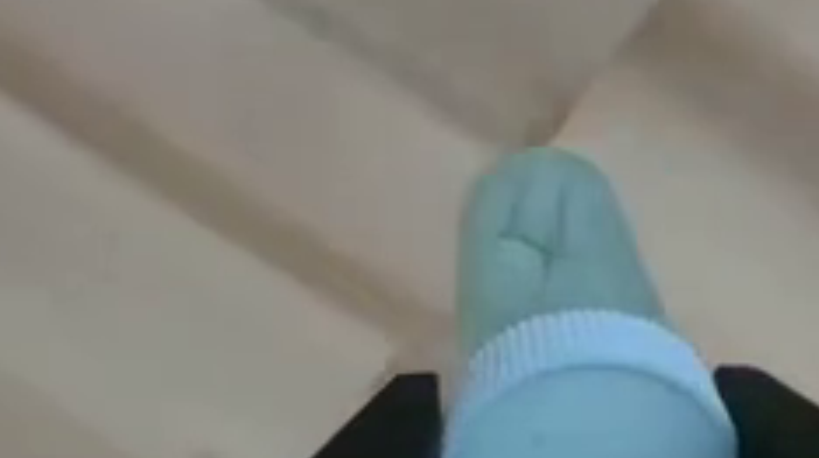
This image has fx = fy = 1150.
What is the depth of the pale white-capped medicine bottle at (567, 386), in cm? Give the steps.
True span: about 2.3 cm
Edges: (450, 379), (719, 396)
Span in the image = sqrt((719 - 450)^2 + (396 - 379)^2) = 270 px
Depth = focal length * true span / span in the image = 1150 * 2.3 / 270 = 9.8 cm
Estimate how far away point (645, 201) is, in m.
0.206
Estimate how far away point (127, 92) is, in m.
0.205
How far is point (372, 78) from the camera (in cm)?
20.1
